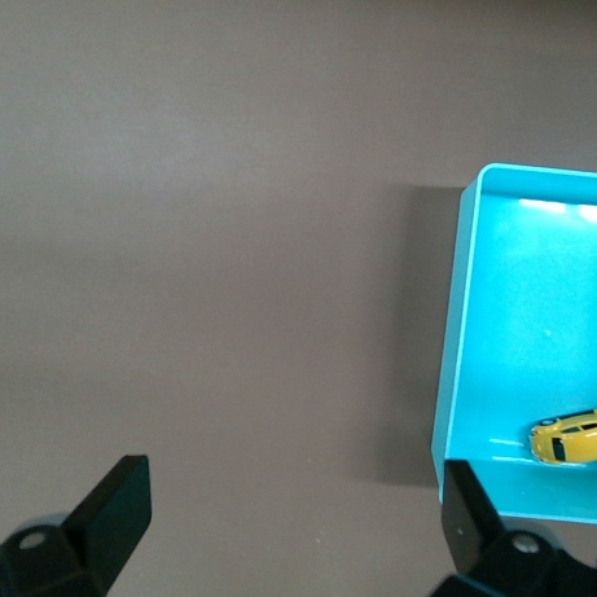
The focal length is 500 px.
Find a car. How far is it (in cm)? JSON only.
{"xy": [579, 437], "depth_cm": 52.1}
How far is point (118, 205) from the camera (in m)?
0.544
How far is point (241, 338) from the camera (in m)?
0.555
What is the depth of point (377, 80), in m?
0.527
